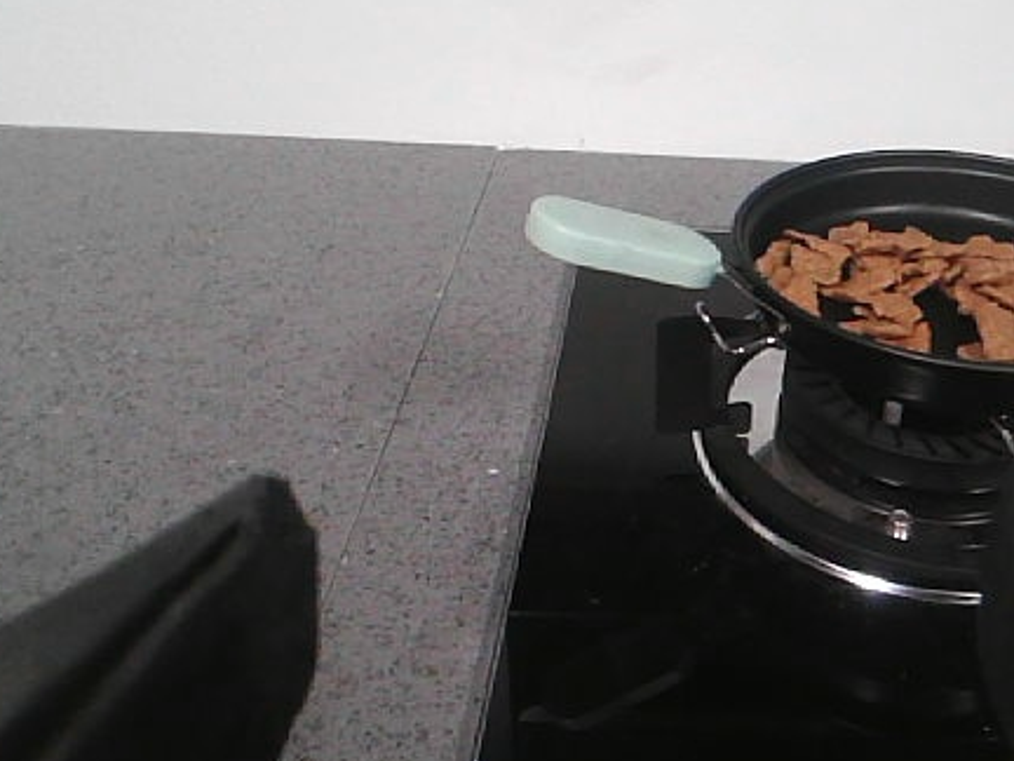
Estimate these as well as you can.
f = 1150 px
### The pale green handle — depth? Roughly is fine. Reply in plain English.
The pale green handle has a depth from the camera of 35 cm.

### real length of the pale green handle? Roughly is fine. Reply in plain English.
Measured along its longest side, the pale green handle is about 6 cm.

